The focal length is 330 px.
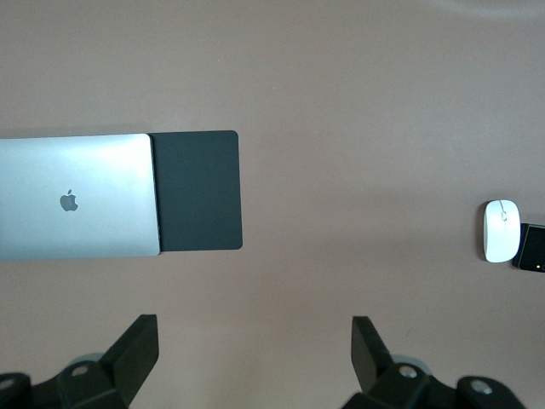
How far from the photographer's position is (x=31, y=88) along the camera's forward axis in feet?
1.806

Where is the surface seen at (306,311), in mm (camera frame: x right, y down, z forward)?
(57, 190, 609)

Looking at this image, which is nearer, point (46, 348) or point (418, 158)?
point (418, 158)

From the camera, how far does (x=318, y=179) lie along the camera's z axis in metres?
0.575

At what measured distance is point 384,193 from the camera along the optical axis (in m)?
0.581

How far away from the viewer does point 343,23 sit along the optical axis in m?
0.541

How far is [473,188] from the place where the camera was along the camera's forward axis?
58.2 centimetres

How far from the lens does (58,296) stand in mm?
600

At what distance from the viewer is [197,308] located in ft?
1.988

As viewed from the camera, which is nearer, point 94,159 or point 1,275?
point 94,159

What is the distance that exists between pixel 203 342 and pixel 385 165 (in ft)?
1.517

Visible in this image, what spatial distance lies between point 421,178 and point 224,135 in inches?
13.81

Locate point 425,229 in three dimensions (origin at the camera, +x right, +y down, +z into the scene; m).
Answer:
(0.270, 0.039, 0.591)

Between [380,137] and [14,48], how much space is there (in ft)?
2.059

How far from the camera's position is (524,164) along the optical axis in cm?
57.6

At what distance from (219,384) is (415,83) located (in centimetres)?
65.3

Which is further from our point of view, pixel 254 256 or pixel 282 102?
pixel 254 256
